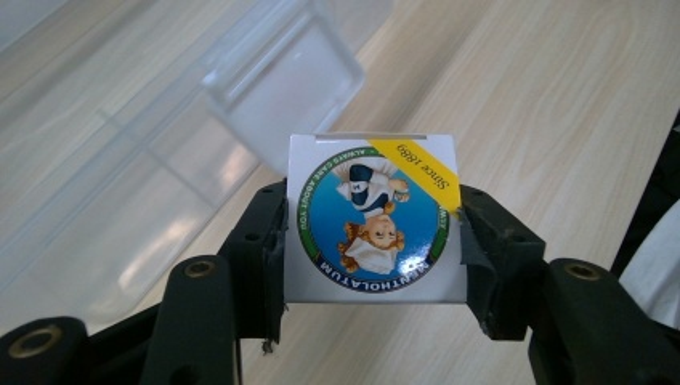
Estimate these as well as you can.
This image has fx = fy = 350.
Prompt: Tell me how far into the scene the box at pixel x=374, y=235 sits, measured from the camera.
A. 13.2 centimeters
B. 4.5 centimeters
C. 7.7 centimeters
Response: C

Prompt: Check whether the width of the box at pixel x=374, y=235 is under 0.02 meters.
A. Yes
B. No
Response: B

